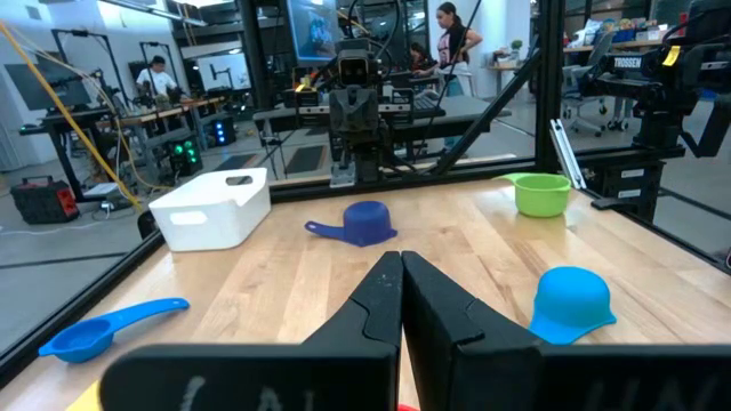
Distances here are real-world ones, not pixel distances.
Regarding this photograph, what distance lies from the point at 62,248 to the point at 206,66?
2739mm

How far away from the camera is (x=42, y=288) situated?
2367 millimetres

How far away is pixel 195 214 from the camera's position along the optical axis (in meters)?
0.56

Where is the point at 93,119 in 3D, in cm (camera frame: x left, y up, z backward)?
(275.3, 89.8, -366.3)

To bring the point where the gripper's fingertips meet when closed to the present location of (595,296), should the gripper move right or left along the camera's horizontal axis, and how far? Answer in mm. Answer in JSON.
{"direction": "right", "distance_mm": 195}

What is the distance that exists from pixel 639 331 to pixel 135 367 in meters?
0.40

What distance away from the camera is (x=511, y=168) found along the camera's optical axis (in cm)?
76.5

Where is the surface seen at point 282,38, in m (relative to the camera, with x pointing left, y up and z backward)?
(0.245, 0.489, -1.054)

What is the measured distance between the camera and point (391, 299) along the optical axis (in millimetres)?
75

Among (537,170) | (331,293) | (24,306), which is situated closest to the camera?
(331,293)

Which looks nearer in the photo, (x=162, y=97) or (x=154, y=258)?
(x=154, y=258)

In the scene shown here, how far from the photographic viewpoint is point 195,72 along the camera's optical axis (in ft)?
15.18

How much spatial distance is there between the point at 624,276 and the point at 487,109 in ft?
1.38

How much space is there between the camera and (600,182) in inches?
30.68

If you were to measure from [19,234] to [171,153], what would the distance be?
1.56 metres

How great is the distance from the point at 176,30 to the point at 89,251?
3.28 metres

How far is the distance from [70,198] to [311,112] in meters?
4.18

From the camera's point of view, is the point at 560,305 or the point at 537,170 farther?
the point at 537,170

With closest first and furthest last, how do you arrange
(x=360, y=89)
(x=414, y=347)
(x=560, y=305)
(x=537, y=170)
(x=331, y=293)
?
(x=414, y=347)
(x=560, y=305)
(x=331, y=293)
(x=360, y=89)
(x=537, y=170)

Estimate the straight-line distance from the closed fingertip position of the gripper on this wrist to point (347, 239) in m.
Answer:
0.46

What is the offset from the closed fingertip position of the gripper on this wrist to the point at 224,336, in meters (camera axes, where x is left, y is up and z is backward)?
(0.162, -0.115, -0.280)

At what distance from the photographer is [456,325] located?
0.06 m

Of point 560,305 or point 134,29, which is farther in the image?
point 134,29

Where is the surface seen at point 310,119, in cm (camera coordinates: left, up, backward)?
(9.3, 14.3, -58.8)

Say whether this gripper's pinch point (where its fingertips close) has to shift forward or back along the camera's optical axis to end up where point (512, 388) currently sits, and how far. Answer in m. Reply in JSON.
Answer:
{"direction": "back", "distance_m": 0.067}

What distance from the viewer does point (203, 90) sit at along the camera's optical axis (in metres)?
4.69

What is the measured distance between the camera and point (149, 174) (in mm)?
4158
